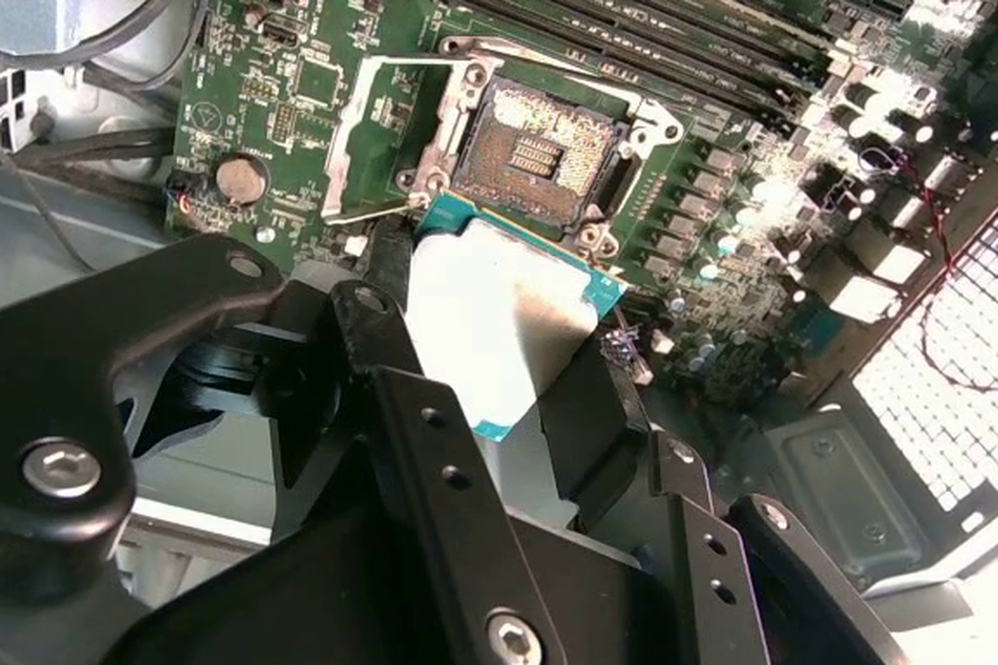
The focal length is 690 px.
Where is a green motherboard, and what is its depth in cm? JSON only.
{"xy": [685, 109], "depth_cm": 26.9}
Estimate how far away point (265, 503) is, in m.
0.207
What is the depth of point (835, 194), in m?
0.284
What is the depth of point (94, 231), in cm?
29.6
